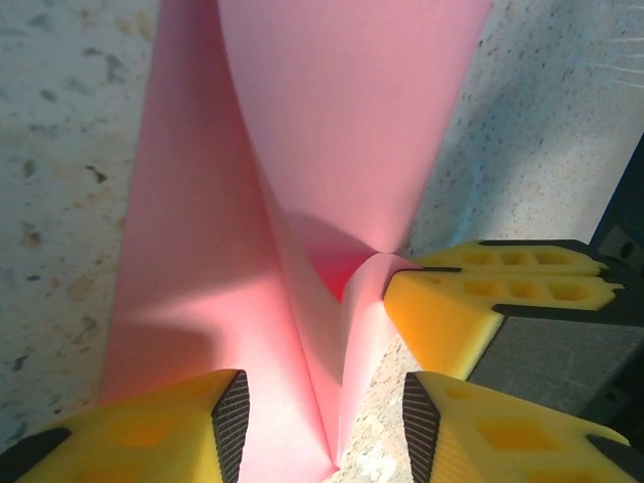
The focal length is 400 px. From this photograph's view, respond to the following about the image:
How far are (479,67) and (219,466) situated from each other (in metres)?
0.132

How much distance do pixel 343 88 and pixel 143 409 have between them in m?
0.076

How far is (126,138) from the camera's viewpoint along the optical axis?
60mm

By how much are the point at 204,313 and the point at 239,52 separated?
52 mm

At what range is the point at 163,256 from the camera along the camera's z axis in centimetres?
7.3

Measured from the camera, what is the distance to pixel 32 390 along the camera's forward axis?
0.065m

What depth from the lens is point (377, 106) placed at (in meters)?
0.100

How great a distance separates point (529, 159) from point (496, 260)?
0.095m

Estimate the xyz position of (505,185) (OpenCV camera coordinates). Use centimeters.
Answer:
(8.9, -2.7, 19.4)

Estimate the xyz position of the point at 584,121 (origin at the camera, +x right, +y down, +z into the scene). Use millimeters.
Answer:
(167, -77, 253)

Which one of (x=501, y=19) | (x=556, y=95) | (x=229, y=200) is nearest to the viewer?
(x=229, y=200)

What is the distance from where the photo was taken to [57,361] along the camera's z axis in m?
0.066

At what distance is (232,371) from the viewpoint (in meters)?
0.085

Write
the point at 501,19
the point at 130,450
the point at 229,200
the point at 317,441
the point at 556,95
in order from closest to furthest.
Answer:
the point at 130,450
the point at 229,200
the point at 501,19
the point at 317,441
the point at 556,95

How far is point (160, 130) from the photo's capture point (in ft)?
0.207

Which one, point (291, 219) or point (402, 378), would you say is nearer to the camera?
point (291, 219)

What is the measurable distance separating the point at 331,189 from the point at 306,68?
31 millimetres

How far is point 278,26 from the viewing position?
71 mm

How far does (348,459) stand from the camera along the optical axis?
0.190m

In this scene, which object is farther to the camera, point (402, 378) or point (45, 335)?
point (402, 378)

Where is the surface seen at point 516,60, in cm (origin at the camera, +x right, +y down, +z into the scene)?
(7.2, -6.7, 14.6)

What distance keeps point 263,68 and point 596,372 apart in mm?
110
